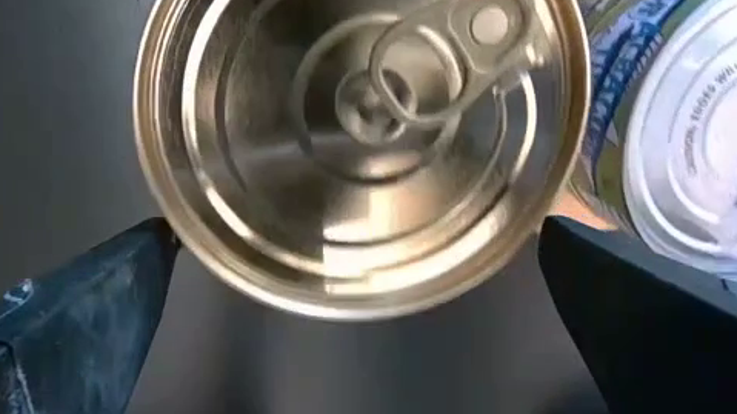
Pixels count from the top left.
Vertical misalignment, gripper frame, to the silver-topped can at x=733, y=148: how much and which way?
Up by 1.5 cm
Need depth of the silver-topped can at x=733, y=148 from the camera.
12.5 cm
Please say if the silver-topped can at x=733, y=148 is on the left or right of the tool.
Right
